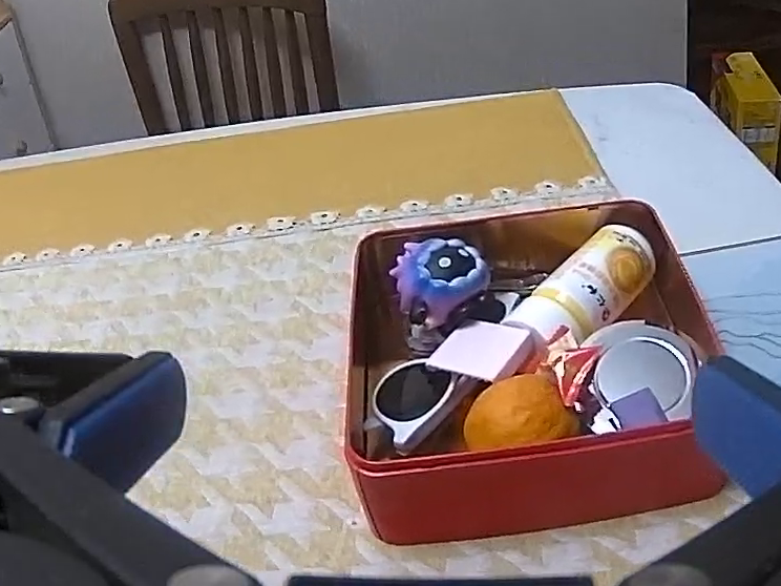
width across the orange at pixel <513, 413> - 4.5 cm
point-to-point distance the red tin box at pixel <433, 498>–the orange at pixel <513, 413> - 5.2 cm
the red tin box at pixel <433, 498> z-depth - 32.4 cm
